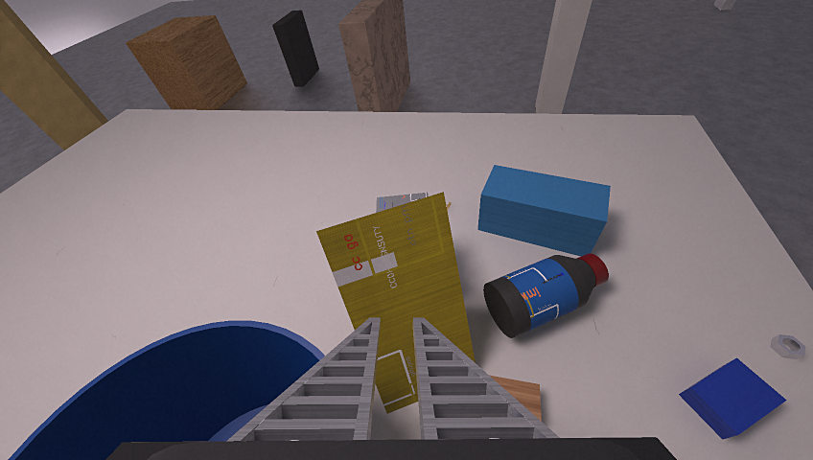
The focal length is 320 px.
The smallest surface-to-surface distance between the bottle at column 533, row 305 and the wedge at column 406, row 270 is 0.036 meters.
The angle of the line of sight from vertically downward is 42 deg.
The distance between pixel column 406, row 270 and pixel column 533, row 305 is 0.120 meters.
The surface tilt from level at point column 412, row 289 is 67 deg.
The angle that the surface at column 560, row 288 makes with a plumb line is 59 deg.
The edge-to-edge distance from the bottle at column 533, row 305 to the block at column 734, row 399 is 0.086 meters.
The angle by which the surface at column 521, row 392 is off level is 0 deg.
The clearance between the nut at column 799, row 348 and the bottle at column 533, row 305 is 0.129 meters.
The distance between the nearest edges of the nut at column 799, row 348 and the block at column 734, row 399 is 0.045 meters.
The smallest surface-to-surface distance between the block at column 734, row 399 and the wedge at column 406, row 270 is 0.153 meters.
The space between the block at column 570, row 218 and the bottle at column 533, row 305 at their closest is 0.022 meters.
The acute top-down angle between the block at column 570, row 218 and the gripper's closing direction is 26 deg.
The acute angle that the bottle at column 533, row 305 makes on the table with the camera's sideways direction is 21 deg.
